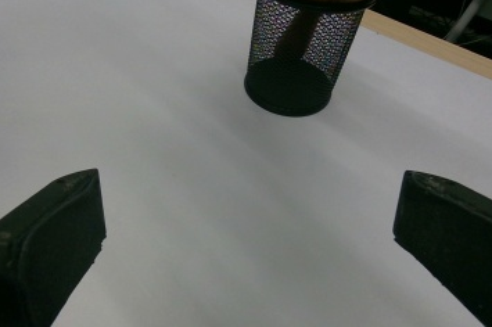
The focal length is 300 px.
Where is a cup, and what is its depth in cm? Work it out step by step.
Location: (300, 57)
Opposite edges: (251, 43), (346, 57)
Apparent span = √((346 - 251)² + (57 - 43)²) = 96 px
Physical span ≈ 7.5 cm
Distance from the camera = focal length · physical span / apparent span = 300 · 7.5 / 96 = 23.4 cm
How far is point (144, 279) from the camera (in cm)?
17.6
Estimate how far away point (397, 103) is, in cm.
28.3
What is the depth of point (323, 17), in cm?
19.8
